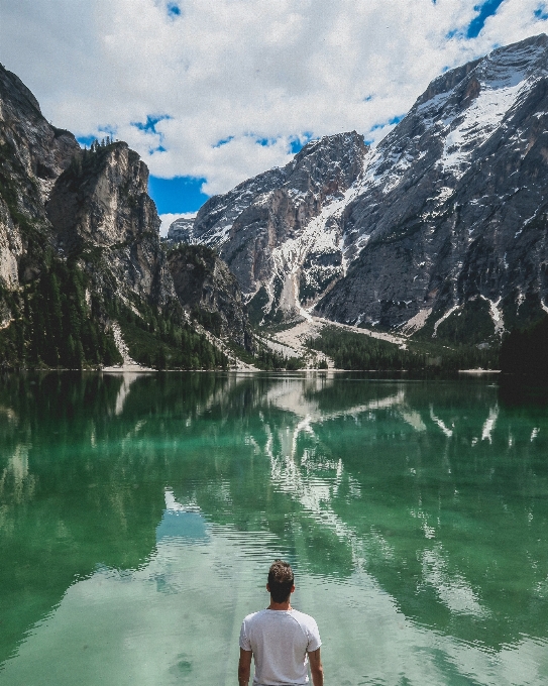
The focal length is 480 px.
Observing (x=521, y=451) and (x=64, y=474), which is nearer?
(x=64, y=474)

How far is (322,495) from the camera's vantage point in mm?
23125

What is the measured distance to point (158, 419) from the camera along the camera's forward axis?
4966 cm

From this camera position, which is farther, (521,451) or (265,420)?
(265,420)

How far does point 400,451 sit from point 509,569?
67.0 ft

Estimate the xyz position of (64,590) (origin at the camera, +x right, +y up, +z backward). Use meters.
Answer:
(-5.70, -6.73, -12.98)

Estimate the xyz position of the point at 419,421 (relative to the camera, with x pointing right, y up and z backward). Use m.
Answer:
(16.22, -8.73, -53.31)

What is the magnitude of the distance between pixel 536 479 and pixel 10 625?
26.0m

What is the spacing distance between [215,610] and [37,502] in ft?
41.2

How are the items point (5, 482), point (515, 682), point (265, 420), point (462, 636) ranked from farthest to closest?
point (265, 420) > point (5, 482) > point (462, 636) > point (515, 682)

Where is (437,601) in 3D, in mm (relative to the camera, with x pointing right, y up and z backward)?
(4320, -6840, -12625)

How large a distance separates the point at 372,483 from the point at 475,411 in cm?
4375

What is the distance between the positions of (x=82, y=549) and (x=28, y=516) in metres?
4.78

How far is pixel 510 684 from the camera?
9258mm

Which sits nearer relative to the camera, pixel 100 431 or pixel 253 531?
pixel 253 531

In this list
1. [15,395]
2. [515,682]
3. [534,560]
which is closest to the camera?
[515,682]

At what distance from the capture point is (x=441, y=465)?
30391mm

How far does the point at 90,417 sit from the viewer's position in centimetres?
4922

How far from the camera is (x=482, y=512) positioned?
20.6 meters

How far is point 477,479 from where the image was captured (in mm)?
26766

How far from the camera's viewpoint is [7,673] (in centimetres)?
941

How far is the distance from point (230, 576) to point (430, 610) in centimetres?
554

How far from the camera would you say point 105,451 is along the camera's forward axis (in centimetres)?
3256
